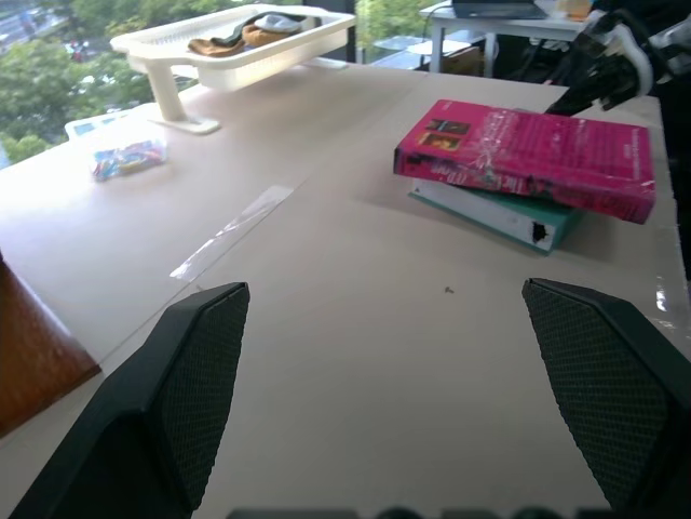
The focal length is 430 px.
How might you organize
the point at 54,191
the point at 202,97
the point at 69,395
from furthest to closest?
the point at 202,97, the point at 54,191, the point at 69,395

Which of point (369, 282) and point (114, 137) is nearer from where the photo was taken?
point (369, 282)

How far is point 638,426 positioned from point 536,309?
3.4cm

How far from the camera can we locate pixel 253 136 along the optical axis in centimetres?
55.3

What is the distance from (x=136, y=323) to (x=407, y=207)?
0.268 meters

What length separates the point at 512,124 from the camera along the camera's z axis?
43.4cm

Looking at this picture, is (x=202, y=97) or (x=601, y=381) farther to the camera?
(x=202, y=97)

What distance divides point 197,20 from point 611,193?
0.671 m

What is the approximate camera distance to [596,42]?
0.435m

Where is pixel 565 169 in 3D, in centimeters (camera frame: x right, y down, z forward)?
(18.9, -7.9, 36.3)

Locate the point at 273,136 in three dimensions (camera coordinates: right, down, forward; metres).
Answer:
(-0.093, -0.161, 0.553)

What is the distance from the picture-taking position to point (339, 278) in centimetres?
35.1

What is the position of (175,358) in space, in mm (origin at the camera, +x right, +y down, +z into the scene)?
(-26, 15, 66)

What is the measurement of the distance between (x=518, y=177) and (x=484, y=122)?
105 mm

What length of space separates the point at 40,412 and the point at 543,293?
301 millimetres

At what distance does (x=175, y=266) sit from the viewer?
363mm

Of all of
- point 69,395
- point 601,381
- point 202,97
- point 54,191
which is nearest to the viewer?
point 601,381

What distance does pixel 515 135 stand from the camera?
1.361 feet

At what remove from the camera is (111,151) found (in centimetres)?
52.0

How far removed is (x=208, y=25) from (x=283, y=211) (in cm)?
46.2

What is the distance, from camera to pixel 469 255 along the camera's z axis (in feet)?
1.238

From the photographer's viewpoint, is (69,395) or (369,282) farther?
(369,282)

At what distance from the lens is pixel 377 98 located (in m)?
0.650
